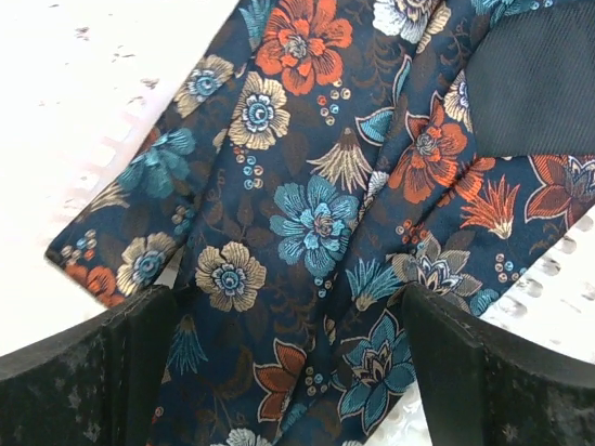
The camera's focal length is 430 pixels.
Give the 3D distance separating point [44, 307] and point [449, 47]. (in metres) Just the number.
0.182

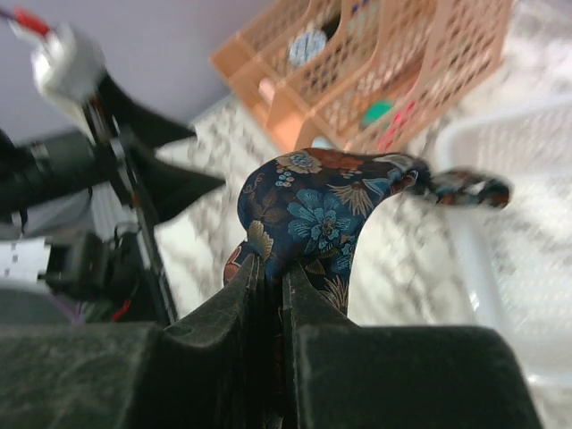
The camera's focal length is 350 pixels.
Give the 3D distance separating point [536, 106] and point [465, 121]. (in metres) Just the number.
0.067

